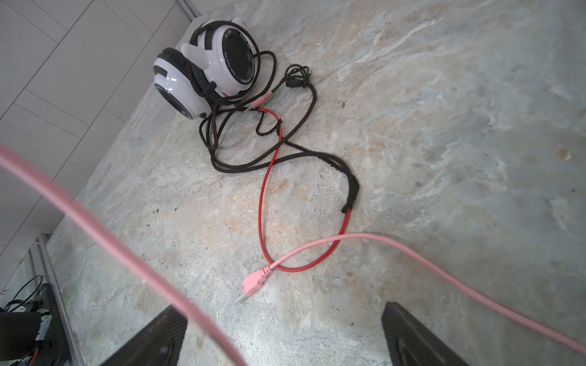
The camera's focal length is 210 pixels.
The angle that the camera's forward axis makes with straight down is 36 deg.
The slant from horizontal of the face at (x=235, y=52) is 87 deg.
